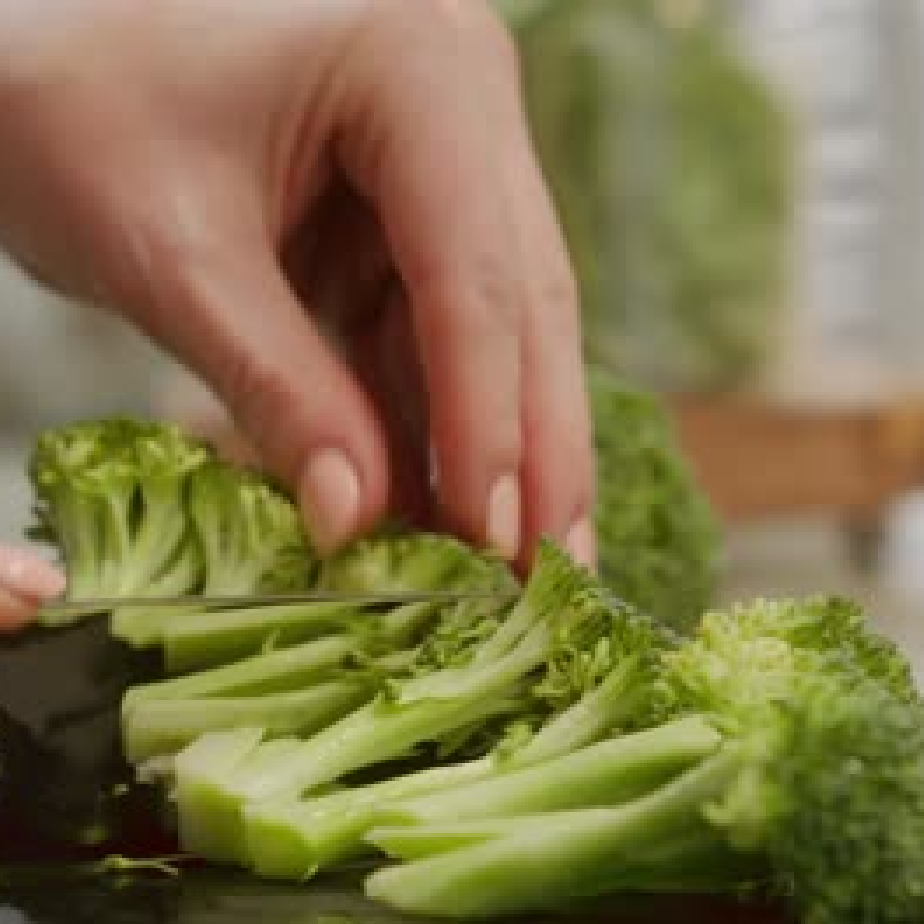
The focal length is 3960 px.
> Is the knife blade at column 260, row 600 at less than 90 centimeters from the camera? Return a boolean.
True
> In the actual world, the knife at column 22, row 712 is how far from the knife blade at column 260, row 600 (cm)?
Roughly 4.6 centimeters.
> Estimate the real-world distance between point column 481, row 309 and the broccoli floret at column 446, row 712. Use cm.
Estimated: 8.5 centimeters.
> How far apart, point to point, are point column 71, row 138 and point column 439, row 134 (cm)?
approx 6.8 centimeters
